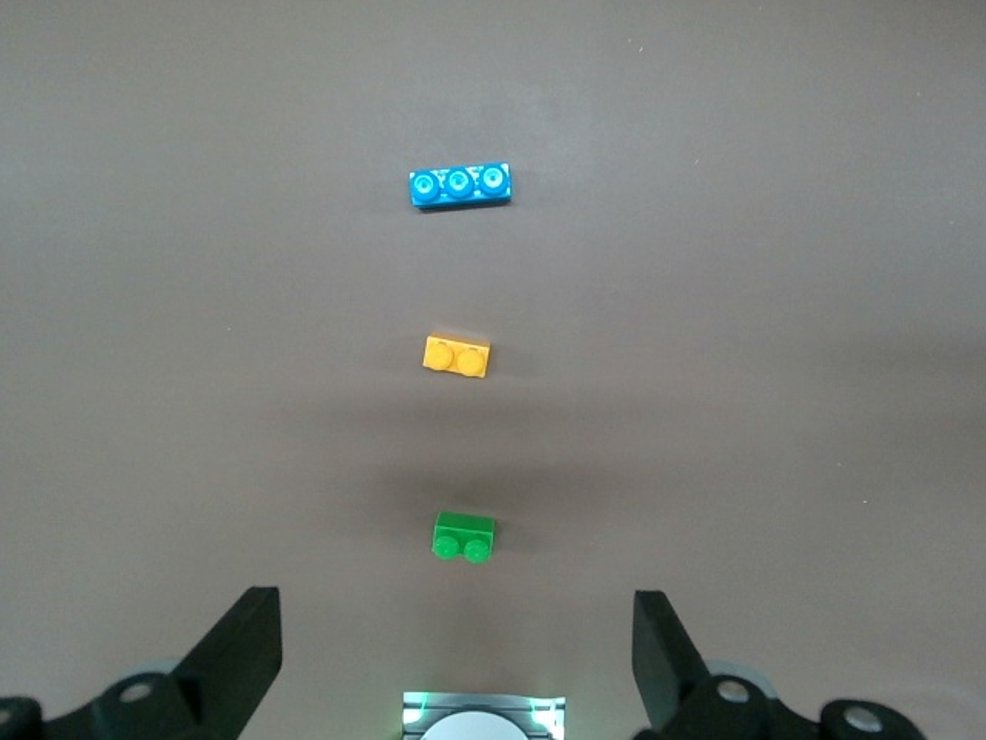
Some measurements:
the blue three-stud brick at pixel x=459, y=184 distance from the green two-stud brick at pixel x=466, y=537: 14.0 inches
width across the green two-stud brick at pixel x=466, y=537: 2.5 inches
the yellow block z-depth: 23.4 inches
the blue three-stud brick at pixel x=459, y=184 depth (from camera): 21.7 inches
